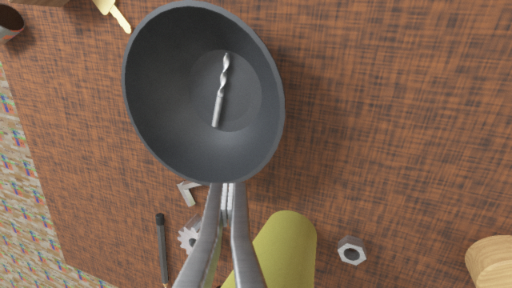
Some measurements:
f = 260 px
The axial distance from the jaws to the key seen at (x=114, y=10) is 14.9 centimetres.
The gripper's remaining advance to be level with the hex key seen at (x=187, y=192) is 7.8 centimetres.
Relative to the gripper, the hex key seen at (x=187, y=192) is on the left.
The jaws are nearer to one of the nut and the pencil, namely the nut.
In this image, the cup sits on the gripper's right.
